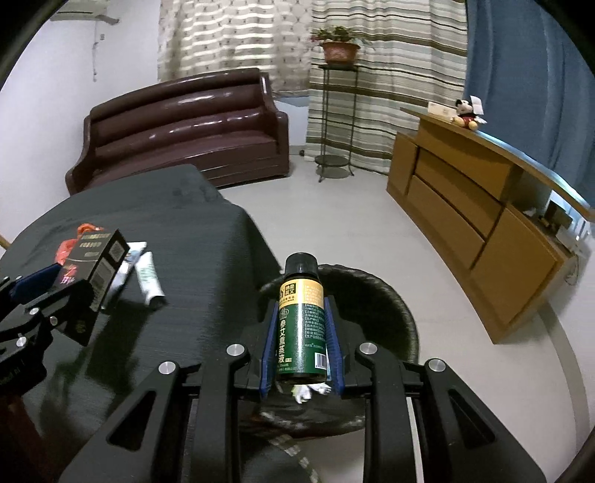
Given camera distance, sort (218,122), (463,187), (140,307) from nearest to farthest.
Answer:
(140,307), (463,187), (218,122)

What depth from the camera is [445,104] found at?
1.215 metres

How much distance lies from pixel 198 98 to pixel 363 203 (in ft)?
5.548

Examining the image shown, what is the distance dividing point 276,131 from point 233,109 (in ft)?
2.033

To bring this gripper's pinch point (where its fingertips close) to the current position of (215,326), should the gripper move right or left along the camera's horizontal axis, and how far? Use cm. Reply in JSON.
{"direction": "left", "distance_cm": 6.7}

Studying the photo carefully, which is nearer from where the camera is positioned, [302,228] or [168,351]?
[168,351]

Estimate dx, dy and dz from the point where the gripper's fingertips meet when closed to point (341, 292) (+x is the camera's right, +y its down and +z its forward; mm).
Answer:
(59, 29, 214)

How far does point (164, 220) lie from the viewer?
0.873 ft

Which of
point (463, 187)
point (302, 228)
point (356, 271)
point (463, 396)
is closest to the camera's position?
point (463, 396)

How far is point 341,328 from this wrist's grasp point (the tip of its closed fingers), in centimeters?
4.1

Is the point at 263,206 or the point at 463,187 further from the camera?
the point at 263,206

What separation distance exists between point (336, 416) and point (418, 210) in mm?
1301

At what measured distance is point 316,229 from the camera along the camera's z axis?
4.140ft

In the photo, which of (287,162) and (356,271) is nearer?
(356,271)

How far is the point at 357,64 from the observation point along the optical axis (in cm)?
137.8

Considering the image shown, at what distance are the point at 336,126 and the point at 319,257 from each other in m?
1.324

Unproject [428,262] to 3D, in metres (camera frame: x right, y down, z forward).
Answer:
(0.648, 0.064, 1.041)

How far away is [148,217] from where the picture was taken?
274 millimetres

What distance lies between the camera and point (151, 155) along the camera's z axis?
1.447 meters

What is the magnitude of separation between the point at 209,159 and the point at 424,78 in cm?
173.5

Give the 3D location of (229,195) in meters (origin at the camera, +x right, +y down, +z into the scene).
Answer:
(-0.524, -0.394, 1.564)

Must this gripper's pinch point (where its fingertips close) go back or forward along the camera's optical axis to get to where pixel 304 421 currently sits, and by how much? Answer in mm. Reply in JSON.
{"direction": "forward", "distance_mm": 55}

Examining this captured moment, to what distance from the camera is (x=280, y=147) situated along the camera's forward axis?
1.597 meters

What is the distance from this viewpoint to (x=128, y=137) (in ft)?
4.686

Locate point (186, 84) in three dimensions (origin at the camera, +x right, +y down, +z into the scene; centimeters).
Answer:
(-102.8, -147.5, 144.2)

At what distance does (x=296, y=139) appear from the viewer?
2.119m

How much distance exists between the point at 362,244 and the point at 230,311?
1.049 m
